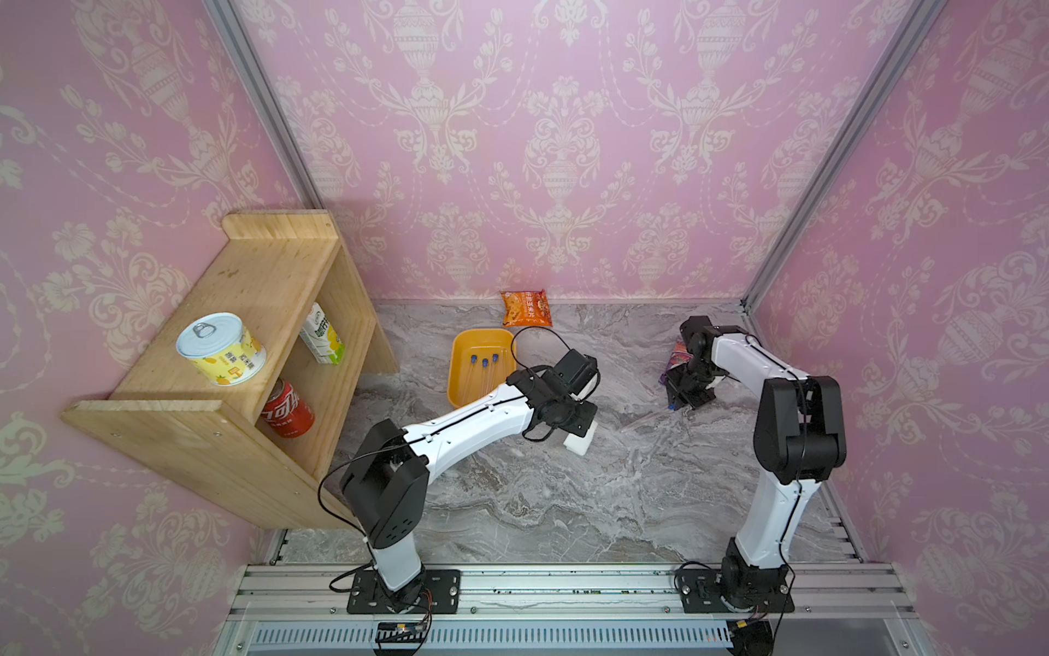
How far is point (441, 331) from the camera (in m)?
1.163
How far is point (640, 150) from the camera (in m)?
0.905
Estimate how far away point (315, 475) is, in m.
0.687
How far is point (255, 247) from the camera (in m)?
0.726
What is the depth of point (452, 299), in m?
1.262
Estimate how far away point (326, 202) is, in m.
1.009
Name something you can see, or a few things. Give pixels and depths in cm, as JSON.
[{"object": "yellow tin can", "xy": [242, 357], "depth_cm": 52.7}, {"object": "wooden shelf unit", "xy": [243, 395], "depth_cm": 53.1}, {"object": "orange snack bag", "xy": [530, 308], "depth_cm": 116.6}, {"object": "red cola can", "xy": [283, 411], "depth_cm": 66.2}, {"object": "aluminium base rail", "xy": [639, 603], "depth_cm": 74.4}, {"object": "green white drink carton", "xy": [326, 348], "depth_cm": 79.0}]
